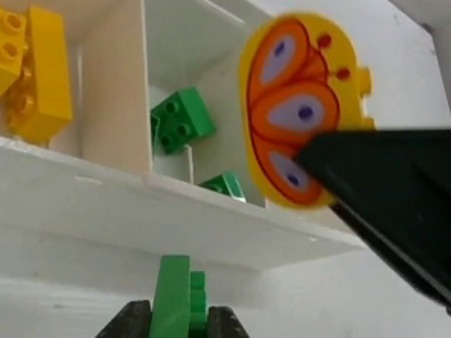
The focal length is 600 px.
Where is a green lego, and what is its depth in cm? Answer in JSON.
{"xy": [180, 119], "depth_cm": 37.4}
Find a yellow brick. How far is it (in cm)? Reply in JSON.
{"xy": [37, 101], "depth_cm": 29.7}
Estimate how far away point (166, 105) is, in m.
0.373
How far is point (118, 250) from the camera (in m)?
0.350
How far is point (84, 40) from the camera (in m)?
0.358
